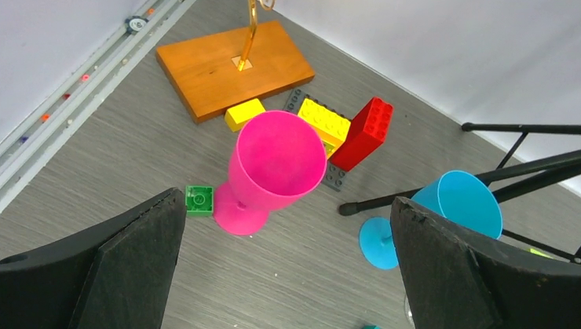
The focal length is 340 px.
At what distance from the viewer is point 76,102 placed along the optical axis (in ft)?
1.415

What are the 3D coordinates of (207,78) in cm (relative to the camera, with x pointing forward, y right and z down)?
(47.3, -11.5, -12.1)

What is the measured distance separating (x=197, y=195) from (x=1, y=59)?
244mm

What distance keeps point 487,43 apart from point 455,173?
12.11 inches

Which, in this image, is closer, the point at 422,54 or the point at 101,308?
the point at 101,308

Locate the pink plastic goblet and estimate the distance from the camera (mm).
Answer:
(273,159), 366 mm

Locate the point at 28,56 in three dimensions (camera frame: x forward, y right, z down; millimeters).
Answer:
(383, -295, -121)

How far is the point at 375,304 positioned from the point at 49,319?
441 millimetres

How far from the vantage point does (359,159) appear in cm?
46.8

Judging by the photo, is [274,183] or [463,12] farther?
[463,12]

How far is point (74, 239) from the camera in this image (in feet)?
0.299

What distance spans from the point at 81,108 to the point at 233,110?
189mm

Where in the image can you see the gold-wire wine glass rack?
(206,74)

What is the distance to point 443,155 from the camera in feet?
2.002

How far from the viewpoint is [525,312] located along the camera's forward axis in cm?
6.3

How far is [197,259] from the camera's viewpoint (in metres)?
0.394

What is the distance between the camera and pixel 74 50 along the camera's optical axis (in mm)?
456

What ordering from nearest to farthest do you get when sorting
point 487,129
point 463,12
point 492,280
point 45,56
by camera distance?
point 492,280, point 45,56, point 463,12, point 487,129

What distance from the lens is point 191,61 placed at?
1.560ft
